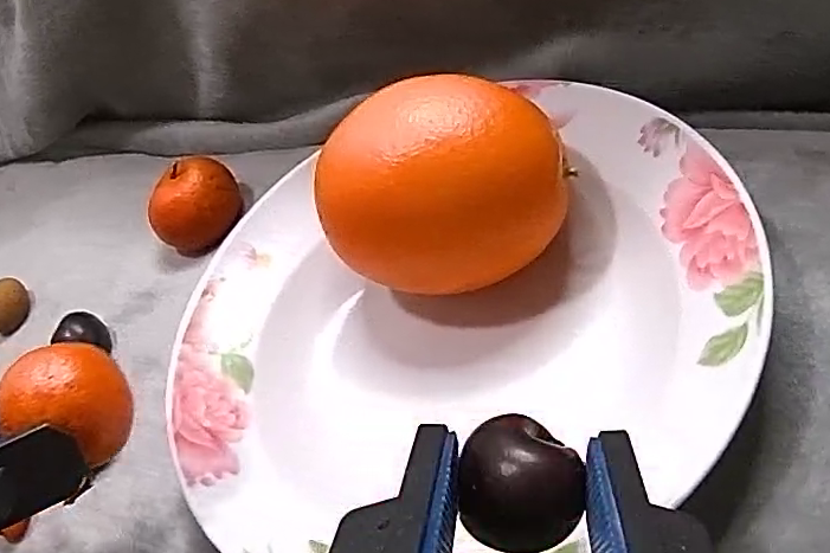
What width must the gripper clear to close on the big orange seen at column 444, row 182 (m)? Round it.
0.07 metres
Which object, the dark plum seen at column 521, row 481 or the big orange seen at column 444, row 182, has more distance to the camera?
The big orange
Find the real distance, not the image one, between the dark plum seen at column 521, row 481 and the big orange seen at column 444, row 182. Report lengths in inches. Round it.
4 inches
